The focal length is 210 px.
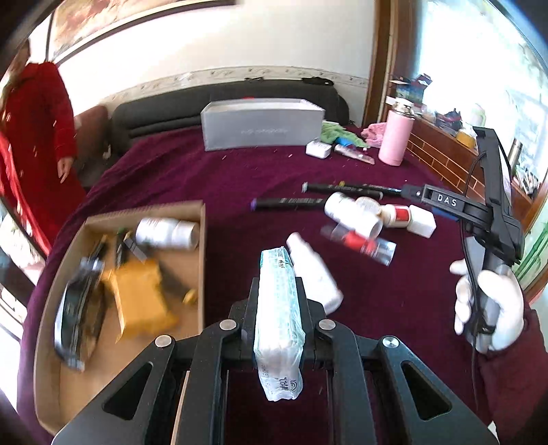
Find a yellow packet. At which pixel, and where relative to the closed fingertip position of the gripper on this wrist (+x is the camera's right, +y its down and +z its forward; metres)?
(144, 301), offset (-0.118, 0.029, 0.027)

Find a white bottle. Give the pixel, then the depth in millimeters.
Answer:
[313, 274], 204 millimeters

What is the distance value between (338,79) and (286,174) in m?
1.627

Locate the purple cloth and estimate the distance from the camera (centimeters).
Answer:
(239, 177), 37.4 centimeters

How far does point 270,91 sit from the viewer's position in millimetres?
1246

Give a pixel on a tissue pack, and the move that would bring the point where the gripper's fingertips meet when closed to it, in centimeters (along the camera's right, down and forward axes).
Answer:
[279,325], offset (0.2, 0.0, -5.8)

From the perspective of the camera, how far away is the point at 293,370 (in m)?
0.067

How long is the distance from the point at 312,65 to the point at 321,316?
1841mm

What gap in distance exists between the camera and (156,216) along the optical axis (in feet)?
0.802

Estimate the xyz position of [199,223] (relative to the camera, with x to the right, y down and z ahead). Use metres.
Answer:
(-0.097, -0.011, 0.259)

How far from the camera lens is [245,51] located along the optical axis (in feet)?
3.716

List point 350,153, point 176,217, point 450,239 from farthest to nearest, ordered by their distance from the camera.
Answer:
1. point 350,153
2. point 450,239
3. point 176,217

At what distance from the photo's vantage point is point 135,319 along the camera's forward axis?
0.142m

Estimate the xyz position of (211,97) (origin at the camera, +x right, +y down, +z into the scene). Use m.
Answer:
(-0.432, -0.911, 1.173)

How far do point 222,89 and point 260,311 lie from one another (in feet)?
5.023

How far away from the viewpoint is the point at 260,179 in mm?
369

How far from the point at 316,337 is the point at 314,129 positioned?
1.622 feet

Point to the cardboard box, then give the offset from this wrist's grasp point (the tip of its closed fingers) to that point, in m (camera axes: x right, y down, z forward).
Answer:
[137, 213], offset (-0.183, -0.060, 0.106)

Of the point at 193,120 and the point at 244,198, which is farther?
the point at 193,120

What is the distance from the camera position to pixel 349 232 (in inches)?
10.28

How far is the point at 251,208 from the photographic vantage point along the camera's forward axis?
31.0 centimetres

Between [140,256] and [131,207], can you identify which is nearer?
[140,256]
